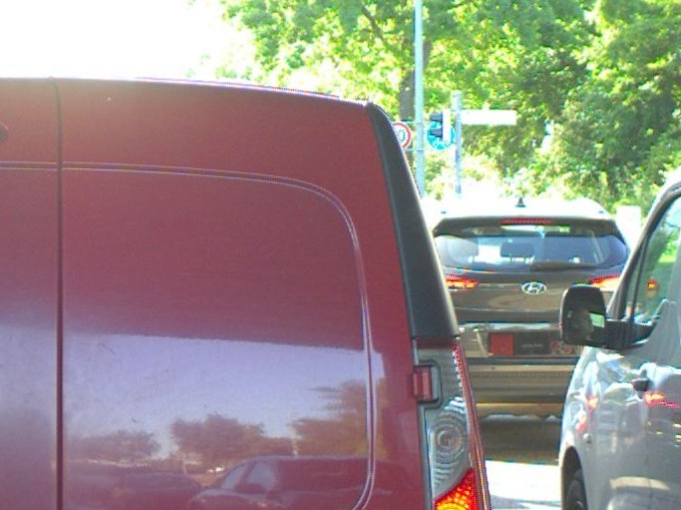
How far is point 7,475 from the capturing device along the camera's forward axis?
508 centimetres

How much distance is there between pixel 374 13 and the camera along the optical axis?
72.7 metres

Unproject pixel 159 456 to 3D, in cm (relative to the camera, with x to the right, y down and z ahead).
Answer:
(-27, 29, 504)

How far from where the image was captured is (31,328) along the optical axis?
16.7 ft

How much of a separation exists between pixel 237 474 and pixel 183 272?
0.31 m

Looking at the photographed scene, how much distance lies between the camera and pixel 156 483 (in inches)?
200

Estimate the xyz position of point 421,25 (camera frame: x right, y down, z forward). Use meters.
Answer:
(1.80, -5.12, 77.45)

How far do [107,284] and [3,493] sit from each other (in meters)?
0.35

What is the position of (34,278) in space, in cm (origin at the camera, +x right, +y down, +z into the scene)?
(-46, 3, 512)

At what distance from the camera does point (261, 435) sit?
513 cm

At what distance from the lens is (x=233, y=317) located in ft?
16.7

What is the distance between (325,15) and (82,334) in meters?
68.6

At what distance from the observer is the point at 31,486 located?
508cm

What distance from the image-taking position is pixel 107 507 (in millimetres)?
5047

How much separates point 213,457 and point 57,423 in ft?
0.78

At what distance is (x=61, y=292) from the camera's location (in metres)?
5.14
